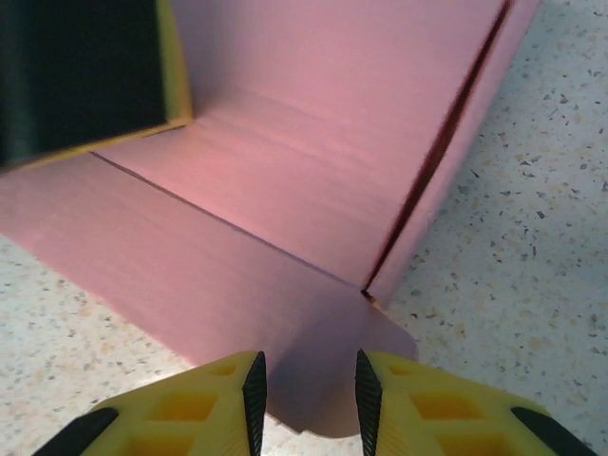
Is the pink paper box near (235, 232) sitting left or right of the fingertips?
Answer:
Left.
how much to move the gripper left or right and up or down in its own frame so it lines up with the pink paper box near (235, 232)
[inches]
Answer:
Left 0.9 in, up 0.9 in.
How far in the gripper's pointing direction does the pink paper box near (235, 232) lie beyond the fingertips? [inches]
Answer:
About 1.3 in.
